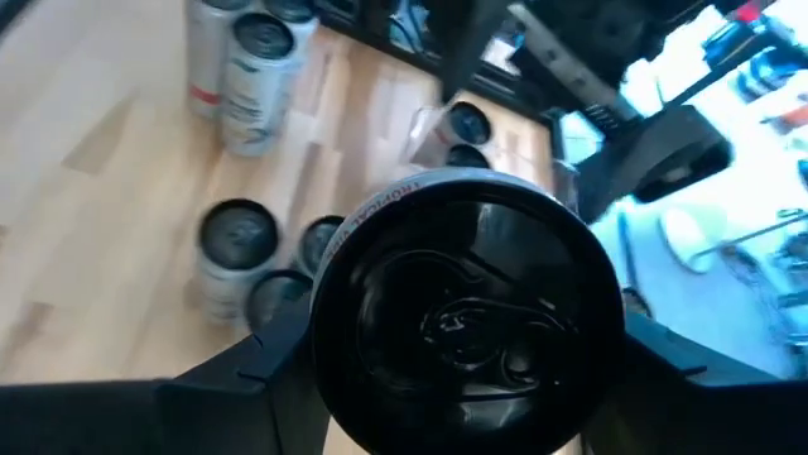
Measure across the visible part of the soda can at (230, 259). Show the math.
Actual size ~ 4.5 cm
Endpoints: (197, 249), (265, 271)
Size in pixels = sqrt((265 - 197)**2 + (271 - 249)**2) = 71 px
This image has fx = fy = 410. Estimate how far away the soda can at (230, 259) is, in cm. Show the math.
Distance = focal length * actual size / size in pixels = 410 * 4.5 / 71 = 26.0 cm
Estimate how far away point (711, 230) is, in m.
2.605
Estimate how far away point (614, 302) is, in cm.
7.8
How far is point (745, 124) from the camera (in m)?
3.573
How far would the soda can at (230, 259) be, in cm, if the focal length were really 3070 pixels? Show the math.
Distance = focal length * actual size / size in pixels = 3070 * 4.5 / 71 = 194.6 cm
